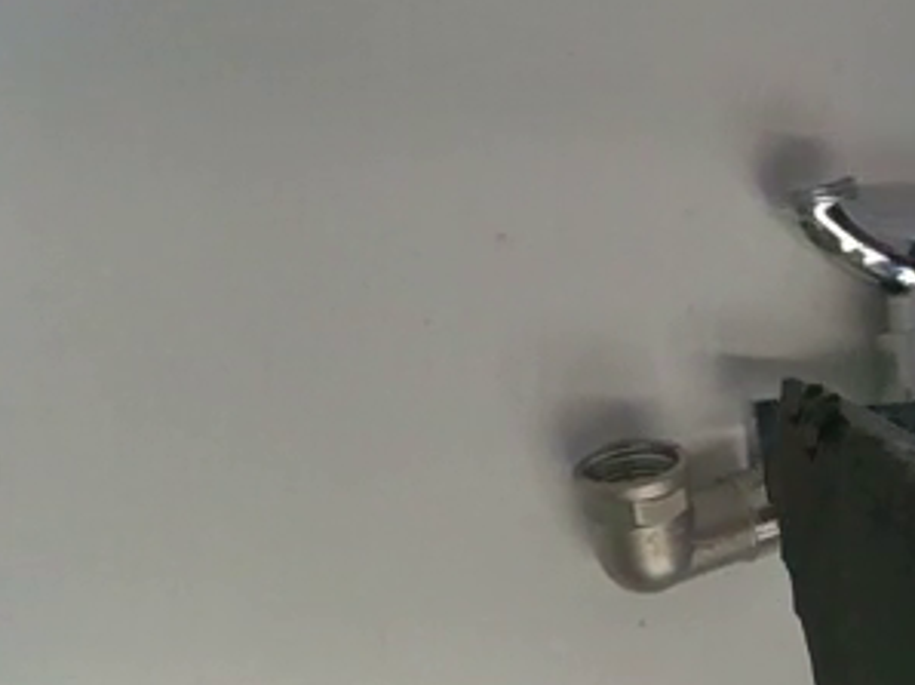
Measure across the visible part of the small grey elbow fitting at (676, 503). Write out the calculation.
Real size ≈ 3.1 cm
Opposite edges: (655, 439), (699, 573)
Apparent size = √((699 − 655)² + (573 − 439)²) = 141 px
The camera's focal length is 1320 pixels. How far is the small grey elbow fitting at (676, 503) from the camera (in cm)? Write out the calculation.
Distance = focal length × real size / apparent size = 1320 × 3.1 / 141 = 29.0 cm
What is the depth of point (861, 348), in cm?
32.4
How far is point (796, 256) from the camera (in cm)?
31.8
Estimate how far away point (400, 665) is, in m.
0.286
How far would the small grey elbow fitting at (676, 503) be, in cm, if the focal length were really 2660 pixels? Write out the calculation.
Distance = focal length × real size / apparent size = 2660 × 3.1 / 141 = 58.5 cm
